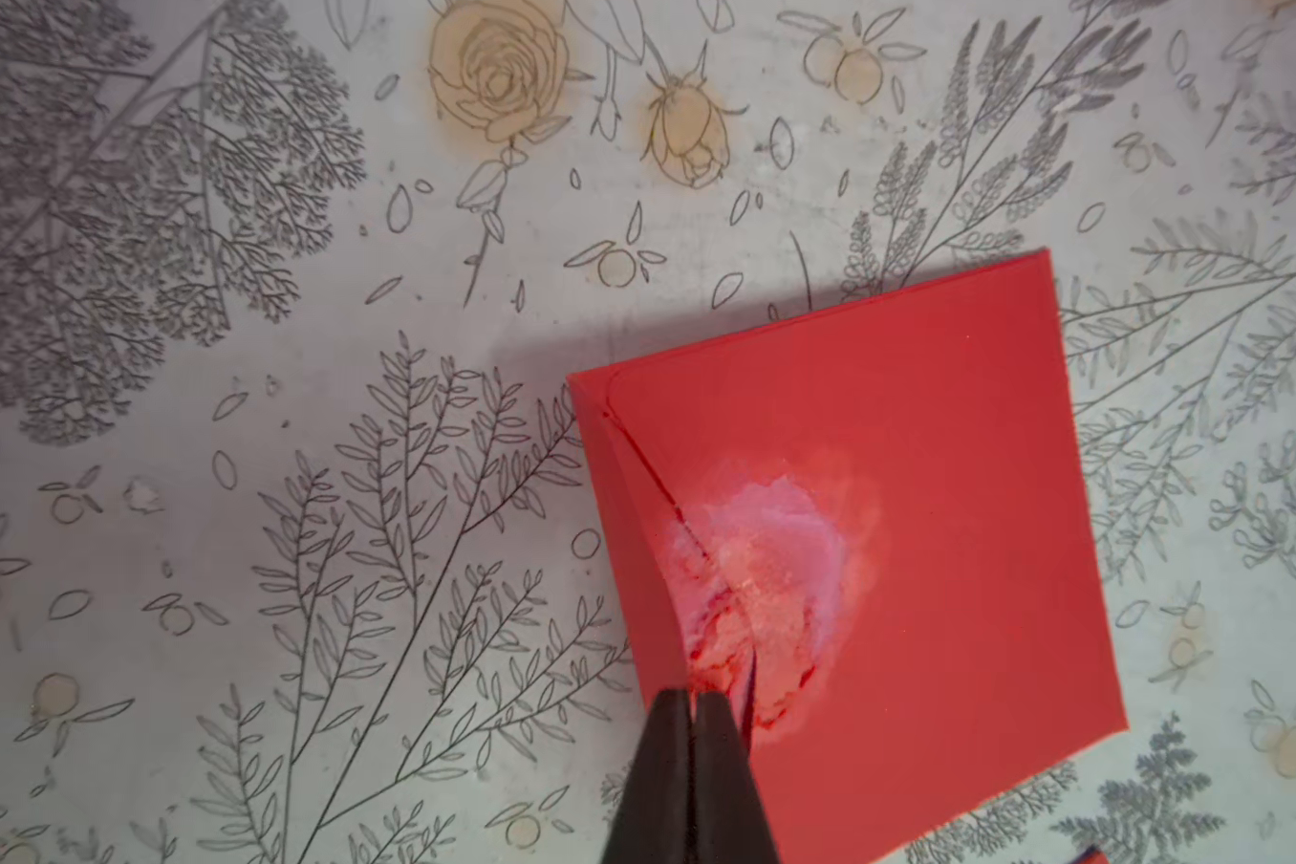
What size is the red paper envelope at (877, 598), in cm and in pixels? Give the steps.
Real span ≈ 10.3 cm
Edge pixels: (804, 317), (936, 825)
Apparent span = √((936 - 804)² + (825 - 317)²) = 525 px
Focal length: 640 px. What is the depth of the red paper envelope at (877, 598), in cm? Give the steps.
Depth = focal length · real span / apparent span = 640 · 10.3 / 525 = 12.6 cm
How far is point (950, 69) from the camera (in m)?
0.133
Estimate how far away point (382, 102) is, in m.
0.122
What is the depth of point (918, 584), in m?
0.127
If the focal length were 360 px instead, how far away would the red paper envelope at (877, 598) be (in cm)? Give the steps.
Depth = focal length · real span / apparent span = 360 · 10.3 / 525 = 7.1 cm
